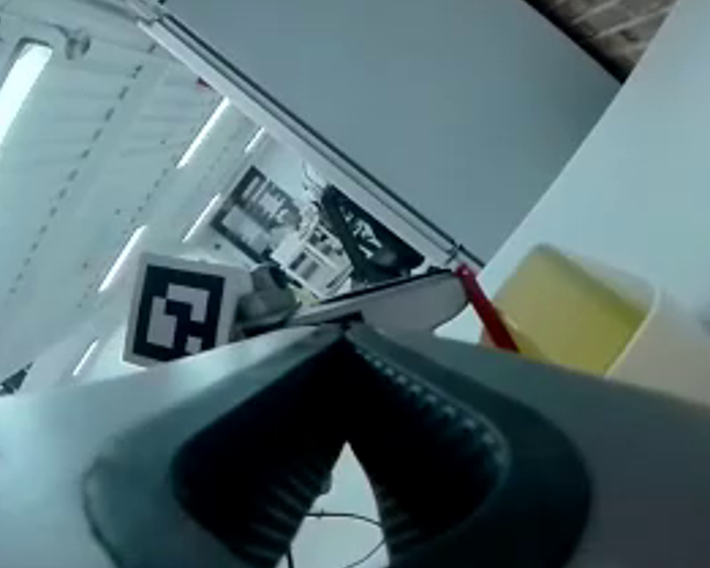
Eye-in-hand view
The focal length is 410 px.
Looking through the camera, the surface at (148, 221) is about 375cm away.
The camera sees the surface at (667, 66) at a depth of 37cm.
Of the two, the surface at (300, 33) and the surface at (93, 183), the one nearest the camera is the surface at (300, 33).
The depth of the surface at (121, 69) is 269cm.
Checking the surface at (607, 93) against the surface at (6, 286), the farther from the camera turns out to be the surface at (6, 286).
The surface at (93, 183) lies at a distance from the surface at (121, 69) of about 111cm.
